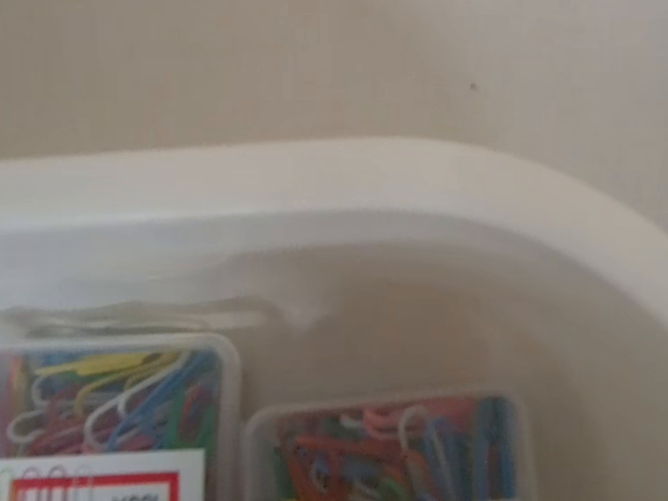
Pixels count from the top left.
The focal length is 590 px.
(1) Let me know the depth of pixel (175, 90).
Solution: 5.8in
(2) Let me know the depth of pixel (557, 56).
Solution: 5.5in
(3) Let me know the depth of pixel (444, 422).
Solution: 3.8in
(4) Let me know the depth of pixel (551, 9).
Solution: 5.5in
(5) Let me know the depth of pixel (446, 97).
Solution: 5.5in
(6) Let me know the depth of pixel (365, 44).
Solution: 5.7in
